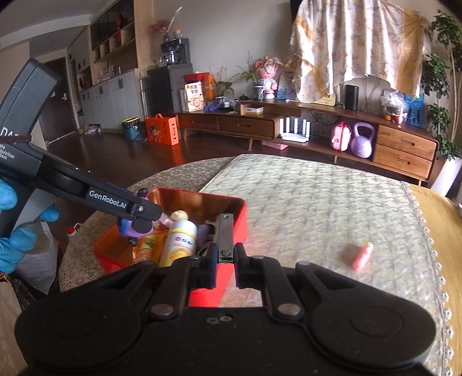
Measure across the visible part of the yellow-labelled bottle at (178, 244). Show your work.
Real span ≈ 4.3 cm
Endpoints: (165, 241), (195, 249)
Span in the image = sqrt((195 - 165)^2 + (249 - 241)^2) = 31 px
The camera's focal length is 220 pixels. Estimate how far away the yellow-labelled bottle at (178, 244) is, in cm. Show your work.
Distance = focal length * real span / span in the image = 220 * 4.3 / 31 = 30.5 cm
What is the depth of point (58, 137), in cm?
382.2
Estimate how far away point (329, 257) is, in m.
0.303
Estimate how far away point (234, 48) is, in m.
1.824
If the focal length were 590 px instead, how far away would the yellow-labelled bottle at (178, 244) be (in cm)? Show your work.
Distance = focal length * real span / span in the image = 590 * 4.3 / 31 = 81.8 cm
